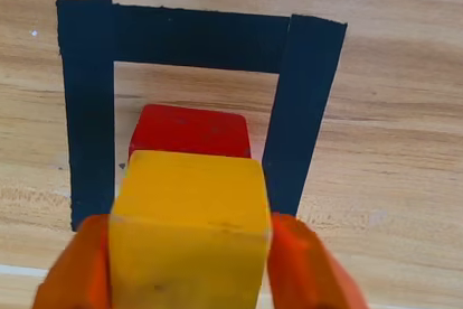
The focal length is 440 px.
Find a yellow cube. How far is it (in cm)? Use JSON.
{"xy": [189, 242], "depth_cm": 10.8}
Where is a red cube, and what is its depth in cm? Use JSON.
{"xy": [189, 131], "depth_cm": 15.3}
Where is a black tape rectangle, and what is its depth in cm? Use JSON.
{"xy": [87, 129], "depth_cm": 18.2}
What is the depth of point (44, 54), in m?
0.166
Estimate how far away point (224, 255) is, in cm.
10.9
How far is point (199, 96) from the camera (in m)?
0.170
